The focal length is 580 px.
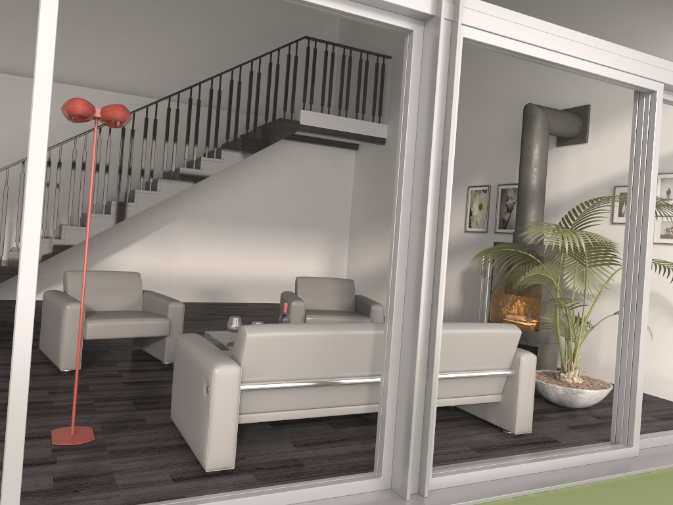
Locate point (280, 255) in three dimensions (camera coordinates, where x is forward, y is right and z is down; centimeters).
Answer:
(959, -93, 42)

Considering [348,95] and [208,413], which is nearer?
[208,413]

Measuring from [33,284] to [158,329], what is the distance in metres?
2.82

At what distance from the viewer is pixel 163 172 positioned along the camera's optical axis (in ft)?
25.4

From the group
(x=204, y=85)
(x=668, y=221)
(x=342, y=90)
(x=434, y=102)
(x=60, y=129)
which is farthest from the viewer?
(x=204, y=85)

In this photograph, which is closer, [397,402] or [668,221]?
[397,402]

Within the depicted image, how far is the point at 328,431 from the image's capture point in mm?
3512

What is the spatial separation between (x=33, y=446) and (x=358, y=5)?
269 centimetres

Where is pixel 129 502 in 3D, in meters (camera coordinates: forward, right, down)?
(2.45, -0.87, 1.15)

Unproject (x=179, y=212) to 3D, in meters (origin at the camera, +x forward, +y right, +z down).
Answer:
(8.82, -2.38, -0.26)

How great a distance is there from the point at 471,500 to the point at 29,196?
2.24 meters

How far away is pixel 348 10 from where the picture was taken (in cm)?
256

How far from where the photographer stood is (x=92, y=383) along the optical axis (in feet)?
13.7

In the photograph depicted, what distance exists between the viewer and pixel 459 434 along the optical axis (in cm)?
364

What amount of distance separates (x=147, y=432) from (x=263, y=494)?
3.72 feet

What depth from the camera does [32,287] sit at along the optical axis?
6.42 feet

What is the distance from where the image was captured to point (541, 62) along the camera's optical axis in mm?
3053

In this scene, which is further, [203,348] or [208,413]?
[203,348]

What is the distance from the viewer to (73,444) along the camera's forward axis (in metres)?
3.01

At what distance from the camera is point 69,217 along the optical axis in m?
7.25

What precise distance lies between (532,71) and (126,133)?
5595 mm

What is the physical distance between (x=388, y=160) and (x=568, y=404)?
5.44 m

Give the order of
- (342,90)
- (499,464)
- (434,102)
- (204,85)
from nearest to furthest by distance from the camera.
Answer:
(434,102) < (499,464) < (342,90) < (204,85)
